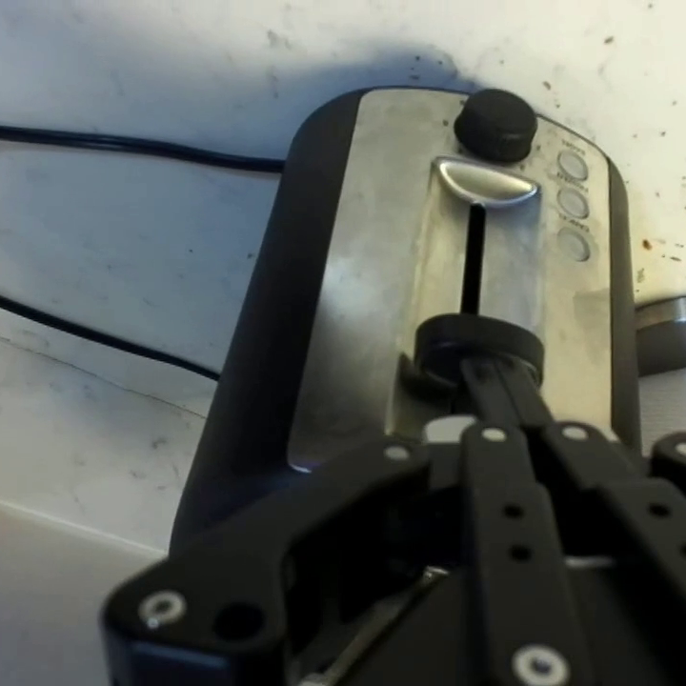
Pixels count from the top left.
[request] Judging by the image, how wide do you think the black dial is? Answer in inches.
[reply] 1.0 inches
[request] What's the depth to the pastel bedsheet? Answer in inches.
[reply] No pastel bedsheet in view, so I can't say.
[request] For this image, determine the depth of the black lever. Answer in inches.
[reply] 6.9 inches
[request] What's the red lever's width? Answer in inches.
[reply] This photo doesn't show any red lever.
